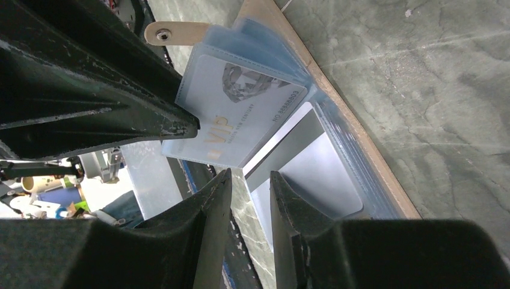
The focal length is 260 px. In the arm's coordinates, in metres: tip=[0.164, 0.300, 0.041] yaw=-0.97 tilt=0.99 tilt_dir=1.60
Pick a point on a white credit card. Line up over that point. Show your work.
White credit card: at (241, 102)
Where the gripper would land: (288, 161)
Gap right in the image ≈ 0.002 m
Gap up in the image ≈ 0.044 m
Image right, in the arm's axes = (cos(yaw), sin(yaw)) = (cos(-0.97), sin(-0.97)) = (0.565, -0.825)
Image up, in the arm's axes = (-sin(yaw), cos(yaw)) = (0.825, 0.565)
Move = gap right * image right + gap up * image up = 0.002 * (0.565, -0.825) + 0.044 * (0.825, 0.565) = (0.037, 0.023) m
Target = tip + move = (0.164, 0.300) + (0.037, 0.023) = (0.201, 0.323) m
Distance to move = sqrt(0.037^2 + 0.023^2) = 0.044 m
Lined up before moving (within 0.02 m)? 0.044 >= 0.02, so no
